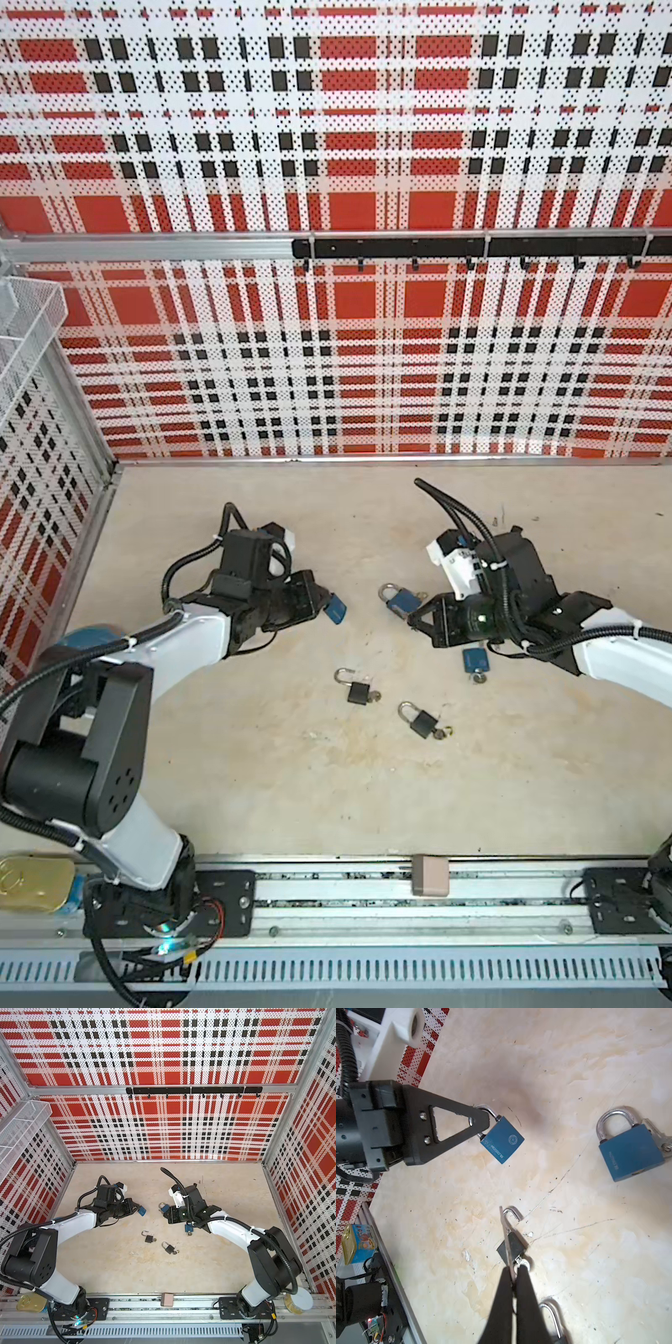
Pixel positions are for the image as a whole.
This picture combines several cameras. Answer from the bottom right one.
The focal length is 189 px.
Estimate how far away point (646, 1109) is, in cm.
19.3
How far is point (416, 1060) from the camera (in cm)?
56.3
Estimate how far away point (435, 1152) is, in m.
0.182
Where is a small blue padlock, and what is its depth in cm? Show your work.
Pixel: (502, 1140)
Edge pixels: (481, 1143), (506, 1118)
Apparent span = √((506 - 481)² + (1143 - 1118)²) = 35 px
Real span ≈ 3.6 cm
Depth = focal length × real span / apparent span = 189 × 3.6 / 35 = 19.4 cm
